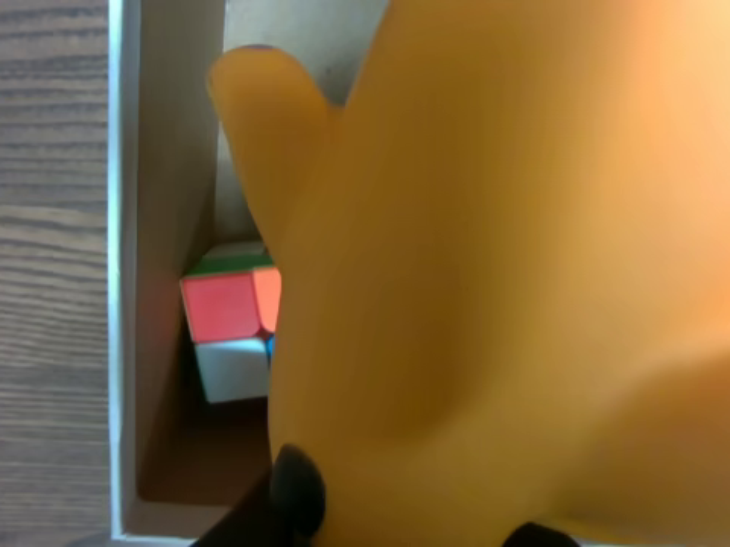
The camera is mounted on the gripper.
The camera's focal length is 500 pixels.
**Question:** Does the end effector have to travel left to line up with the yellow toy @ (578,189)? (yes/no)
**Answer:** No.

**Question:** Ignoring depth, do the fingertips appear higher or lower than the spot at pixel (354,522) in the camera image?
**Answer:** Higher.

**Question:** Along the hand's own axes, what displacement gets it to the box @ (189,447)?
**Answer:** Left: 0.073 m, then down: 0.059 m, then forward: 0.059 m.

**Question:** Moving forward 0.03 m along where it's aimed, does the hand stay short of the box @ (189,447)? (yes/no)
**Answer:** Yes.

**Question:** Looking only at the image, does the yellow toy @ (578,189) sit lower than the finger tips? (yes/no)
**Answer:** No.

